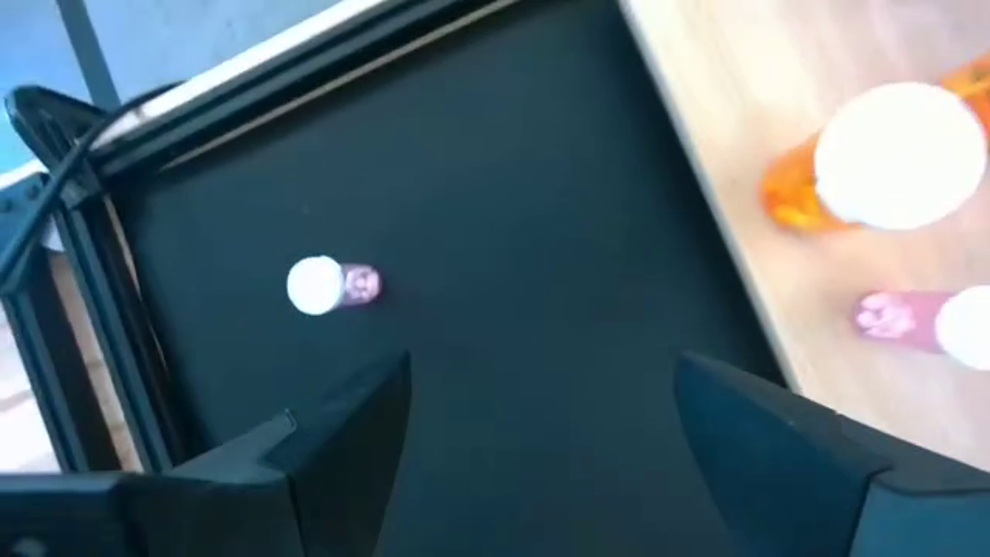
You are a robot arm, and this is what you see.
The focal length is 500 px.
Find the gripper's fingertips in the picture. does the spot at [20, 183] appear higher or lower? Higher
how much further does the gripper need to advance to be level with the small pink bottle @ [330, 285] ~12.3 centimetres
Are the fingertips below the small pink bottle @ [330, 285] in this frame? Yes
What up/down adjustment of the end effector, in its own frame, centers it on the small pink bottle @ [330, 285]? Down by 2.5 centimetres
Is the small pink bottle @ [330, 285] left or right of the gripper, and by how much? Left by 9.0 centimetres
